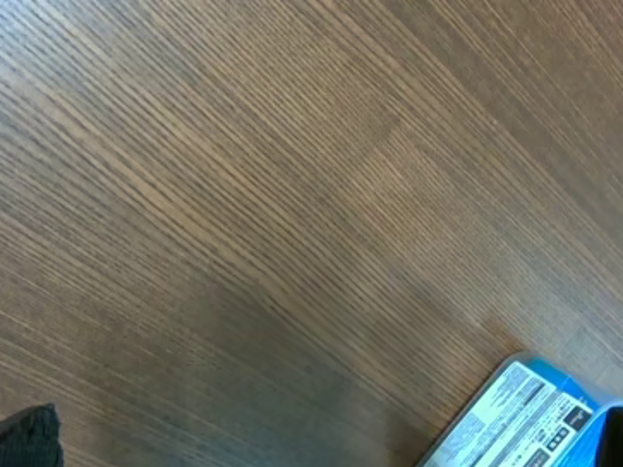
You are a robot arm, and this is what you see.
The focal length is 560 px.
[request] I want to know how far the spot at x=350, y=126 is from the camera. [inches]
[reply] approx. 9.4 in
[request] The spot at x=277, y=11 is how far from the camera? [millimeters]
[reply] approx. 219 mm
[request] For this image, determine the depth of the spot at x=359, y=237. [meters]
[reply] approx. 0.251 m
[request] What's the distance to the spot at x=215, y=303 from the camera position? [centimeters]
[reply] approx. 23.7 cm
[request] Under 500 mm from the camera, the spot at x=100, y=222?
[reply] yes
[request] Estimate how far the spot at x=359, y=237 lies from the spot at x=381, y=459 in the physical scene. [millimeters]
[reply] approx. 118 mm
